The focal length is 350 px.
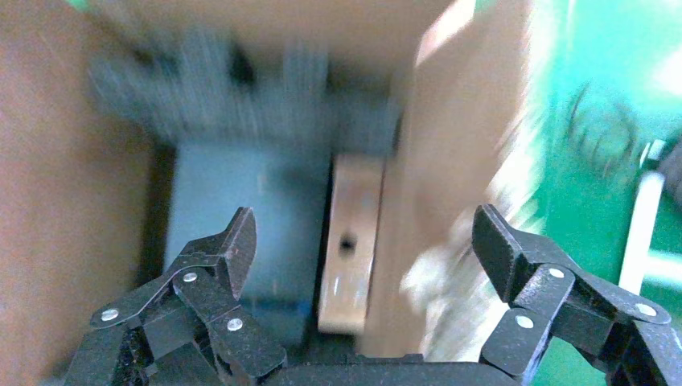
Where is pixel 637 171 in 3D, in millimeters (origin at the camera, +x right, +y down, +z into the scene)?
(300, -26, 354)

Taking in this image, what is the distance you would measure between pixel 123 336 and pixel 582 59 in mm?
420

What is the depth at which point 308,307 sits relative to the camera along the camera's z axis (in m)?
0.354

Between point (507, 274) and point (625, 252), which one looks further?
point (625, 252)

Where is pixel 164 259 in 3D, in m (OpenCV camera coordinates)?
(-0.174, 0.061, 0.339)

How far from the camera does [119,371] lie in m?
0.074

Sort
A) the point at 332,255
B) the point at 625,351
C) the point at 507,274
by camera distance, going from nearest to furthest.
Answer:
the point at 625,351, the point at 507,274, the point at 332,255

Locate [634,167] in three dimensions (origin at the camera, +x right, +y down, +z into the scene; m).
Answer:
(0.297, -0.030, 0.353)

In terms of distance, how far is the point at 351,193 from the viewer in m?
0.329

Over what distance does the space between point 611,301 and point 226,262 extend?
11.0 cm

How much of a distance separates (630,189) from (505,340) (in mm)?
382

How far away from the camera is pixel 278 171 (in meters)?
0.341

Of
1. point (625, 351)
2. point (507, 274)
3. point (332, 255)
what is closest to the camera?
point (625, 351)

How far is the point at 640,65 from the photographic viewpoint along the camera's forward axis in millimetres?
344

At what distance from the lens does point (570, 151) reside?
0.346 m

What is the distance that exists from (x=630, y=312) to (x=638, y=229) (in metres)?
0.359

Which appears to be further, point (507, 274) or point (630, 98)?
point (630, 98)

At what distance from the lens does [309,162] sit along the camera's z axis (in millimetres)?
340

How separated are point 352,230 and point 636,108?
309 mm

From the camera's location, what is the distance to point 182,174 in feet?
1.100

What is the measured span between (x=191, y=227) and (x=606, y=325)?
0.330 m

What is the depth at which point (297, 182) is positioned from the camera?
1.124ft
